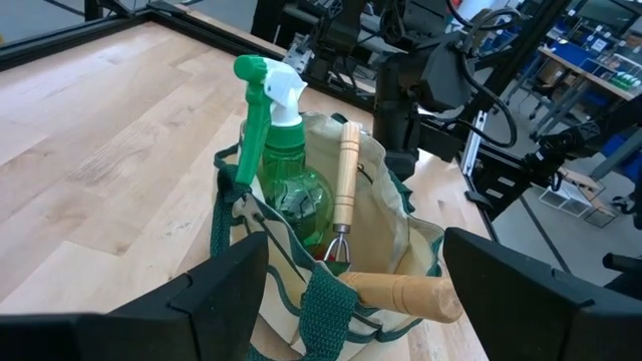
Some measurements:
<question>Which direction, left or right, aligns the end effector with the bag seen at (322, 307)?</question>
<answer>The answer is left.</answer>
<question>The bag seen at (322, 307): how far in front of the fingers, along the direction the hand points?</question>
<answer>It's 0.026 m.</answer>
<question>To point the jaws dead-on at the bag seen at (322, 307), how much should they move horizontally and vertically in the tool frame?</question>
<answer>The gripper should go 0.011 m left and 0.050 m down.</answer>
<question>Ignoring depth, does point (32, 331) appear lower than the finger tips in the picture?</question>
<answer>Yes.</answer>
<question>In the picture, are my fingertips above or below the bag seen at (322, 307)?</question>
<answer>The fingertips appear above the bag seen at (322, 307) in the picture.</answer>
